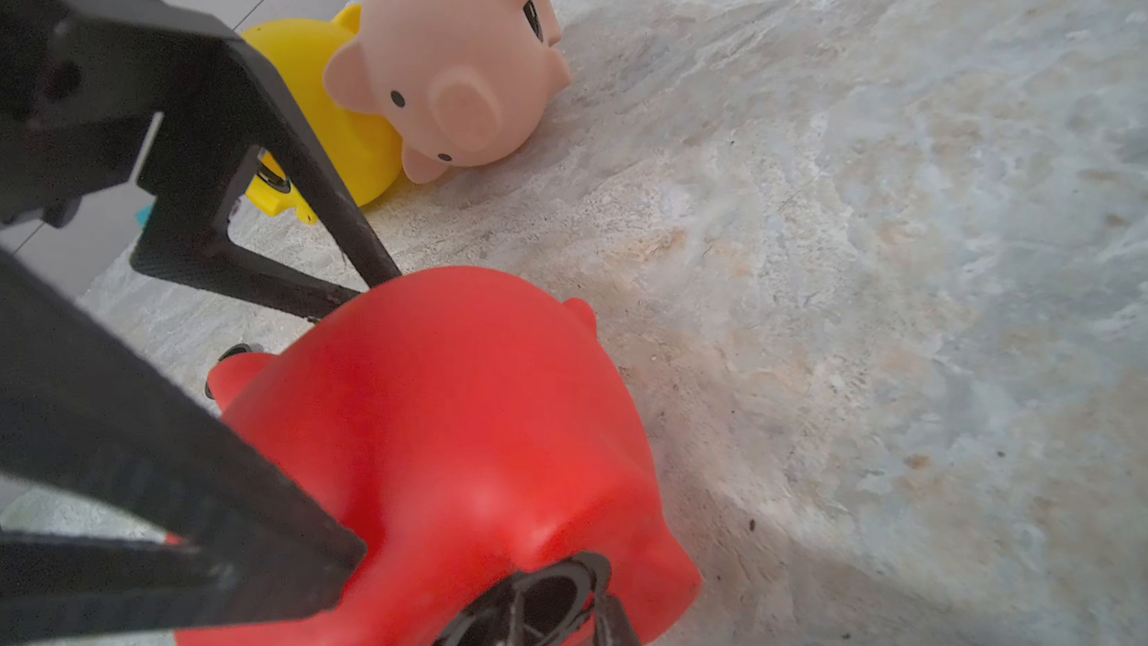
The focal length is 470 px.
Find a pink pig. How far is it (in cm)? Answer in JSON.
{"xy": [450, 63], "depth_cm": 22.3}
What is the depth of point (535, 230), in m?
0.25
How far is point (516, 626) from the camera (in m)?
0.08
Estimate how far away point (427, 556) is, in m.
0.08
